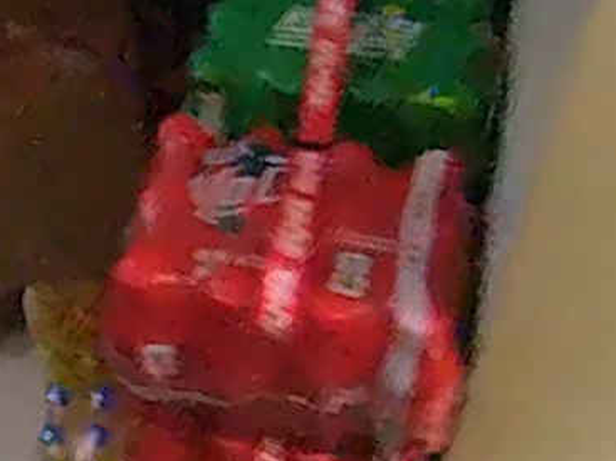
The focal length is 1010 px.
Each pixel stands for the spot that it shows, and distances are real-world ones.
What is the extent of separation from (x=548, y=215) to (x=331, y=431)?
243 millimetres

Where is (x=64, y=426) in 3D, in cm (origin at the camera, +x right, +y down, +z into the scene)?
(-34.2, 27.6, 140.4)

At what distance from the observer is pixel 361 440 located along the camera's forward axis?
72.1cm

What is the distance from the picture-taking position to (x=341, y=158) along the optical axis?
2.310 feet

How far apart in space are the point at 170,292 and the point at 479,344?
0.206m

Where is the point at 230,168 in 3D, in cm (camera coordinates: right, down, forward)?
(-5.3, -4.3, 69.9)

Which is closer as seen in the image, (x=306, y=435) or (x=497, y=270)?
(x=497, y=270)

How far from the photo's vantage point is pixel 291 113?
75.9 cm

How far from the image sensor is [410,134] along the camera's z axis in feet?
2.478

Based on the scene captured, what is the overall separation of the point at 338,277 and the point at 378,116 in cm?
16.1

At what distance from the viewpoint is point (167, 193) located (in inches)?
26.68

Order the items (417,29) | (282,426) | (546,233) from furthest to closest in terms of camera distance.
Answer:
(417,29), (282,426), (546,233)

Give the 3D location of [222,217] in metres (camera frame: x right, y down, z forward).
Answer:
(-0.057, -0.009, 0.678)

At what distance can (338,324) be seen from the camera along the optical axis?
63.0 cm

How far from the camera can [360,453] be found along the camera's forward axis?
73.3cm

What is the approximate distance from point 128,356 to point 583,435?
333 millimetres

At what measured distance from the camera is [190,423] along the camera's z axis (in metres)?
0.746

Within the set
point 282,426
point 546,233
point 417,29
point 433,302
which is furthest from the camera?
point 417,29

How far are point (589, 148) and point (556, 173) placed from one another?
0.026m

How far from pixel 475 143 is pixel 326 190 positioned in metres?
0.130

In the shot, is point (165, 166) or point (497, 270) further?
point (165, 166)

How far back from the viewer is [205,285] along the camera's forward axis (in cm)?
63.8
